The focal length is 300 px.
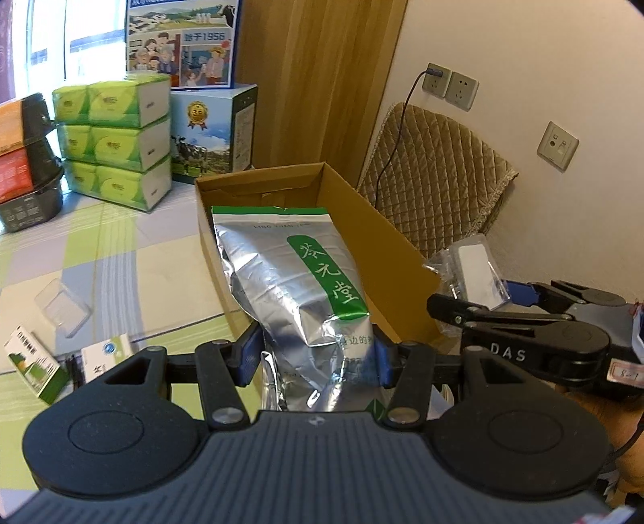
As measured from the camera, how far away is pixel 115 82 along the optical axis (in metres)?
0.343

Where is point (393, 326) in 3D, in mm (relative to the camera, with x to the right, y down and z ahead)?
(110, 99, 412)

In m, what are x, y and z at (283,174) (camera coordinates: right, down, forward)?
(-0.050, -0.124, 0.442)

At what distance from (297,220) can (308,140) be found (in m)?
0.729

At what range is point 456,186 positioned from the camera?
2.221 feet

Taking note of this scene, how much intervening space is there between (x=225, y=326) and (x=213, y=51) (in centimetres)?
47.5

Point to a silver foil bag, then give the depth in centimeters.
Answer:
[290,282], 13.3 centimeters

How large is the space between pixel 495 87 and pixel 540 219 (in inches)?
13.25

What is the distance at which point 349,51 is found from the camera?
682 mm

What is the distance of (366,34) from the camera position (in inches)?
26.25

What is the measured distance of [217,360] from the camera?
0.283 feet

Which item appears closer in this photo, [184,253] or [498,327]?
[498,327]

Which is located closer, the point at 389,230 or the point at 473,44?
the point at 389,230

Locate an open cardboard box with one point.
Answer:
(354, 226)

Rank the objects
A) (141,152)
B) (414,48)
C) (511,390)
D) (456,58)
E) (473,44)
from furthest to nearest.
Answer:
(414,48) → (456,58) → (473,44) → (141,152) → (511,390)

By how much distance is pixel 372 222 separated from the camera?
0.402 m

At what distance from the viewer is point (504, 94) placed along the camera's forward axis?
54.2cm

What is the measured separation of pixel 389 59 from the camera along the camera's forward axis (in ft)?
2.504

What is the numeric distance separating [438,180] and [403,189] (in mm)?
116

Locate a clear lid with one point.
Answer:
(65, 306)
